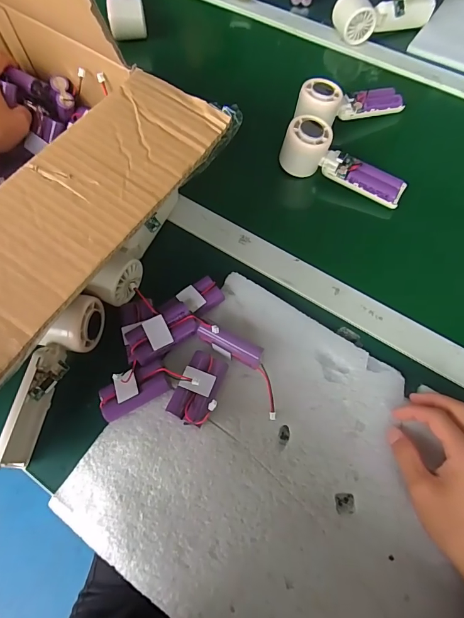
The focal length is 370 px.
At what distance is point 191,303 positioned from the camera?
38.4cm

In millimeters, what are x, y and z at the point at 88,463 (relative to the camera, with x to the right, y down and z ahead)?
(-130, 140, 339)

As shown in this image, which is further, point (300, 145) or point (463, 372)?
point (300, 145)

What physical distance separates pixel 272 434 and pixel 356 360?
0.372 ft

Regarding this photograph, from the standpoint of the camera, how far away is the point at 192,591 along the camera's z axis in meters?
0.29

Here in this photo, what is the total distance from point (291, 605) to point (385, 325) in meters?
0.27

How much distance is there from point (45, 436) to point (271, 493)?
0.22m

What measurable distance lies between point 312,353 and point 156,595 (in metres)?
0.24

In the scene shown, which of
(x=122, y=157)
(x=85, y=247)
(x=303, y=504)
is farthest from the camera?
(x=303, y=504)

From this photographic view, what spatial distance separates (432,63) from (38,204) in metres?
0.64

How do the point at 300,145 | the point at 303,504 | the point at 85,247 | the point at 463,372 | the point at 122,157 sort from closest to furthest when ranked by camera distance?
the point at 85,247 < the point at 122,157 < the point at 303,504 < the point at 463,372 < the point at 300,145

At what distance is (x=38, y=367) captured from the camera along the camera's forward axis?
13.34 inches

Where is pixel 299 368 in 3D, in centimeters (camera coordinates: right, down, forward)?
(6.7, 6.0, 37.2)

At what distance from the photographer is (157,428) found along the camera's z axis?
346 millimetres

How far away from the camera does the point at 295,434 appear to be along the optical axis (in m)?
0.35

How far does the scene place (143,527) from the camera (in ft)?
1.03

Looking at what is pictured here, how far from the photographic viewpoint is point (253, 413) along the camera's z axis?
355 millimetres

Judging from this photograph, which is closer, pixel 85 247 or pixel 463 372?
pixel 85 247

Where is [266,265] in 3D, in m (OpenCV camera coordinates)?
(0.040, -0.051, 0.437)

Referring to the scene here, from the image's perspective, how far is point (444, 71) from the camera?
0.58 m

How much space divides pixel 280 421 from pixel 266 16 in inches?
27.32

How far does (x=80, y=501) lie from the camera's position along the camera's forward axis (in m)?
0.33

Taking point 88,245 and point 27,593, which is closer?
point 88,245
